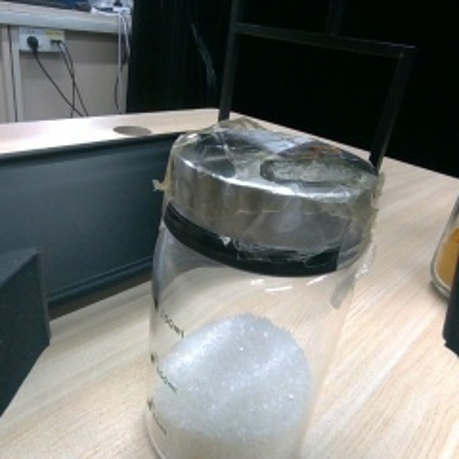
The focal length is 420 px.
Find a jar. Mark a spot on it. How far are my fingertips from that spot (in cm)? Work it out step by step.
Where the fingertips would meet: at (247, 257), depth ≈ 11.4 cm
Jar: at (257, 287), depth ≈ 10.4 cm
Ahead = object depth - fingertip depth = 10.4 - 11.4 = -1.0 cm
Right of the fingertips ≈ 0.2 cm
Down from the fingertips ≈ 0.7 cm
Total distance = √(ahead² + right² + down²) = √((-1.0)² + 0.2² + 0.7²) = 1.2 cm
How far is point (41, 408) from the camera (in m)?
0.164
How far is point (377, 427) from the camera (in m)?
0.175
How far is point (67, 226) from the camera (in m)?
0.287
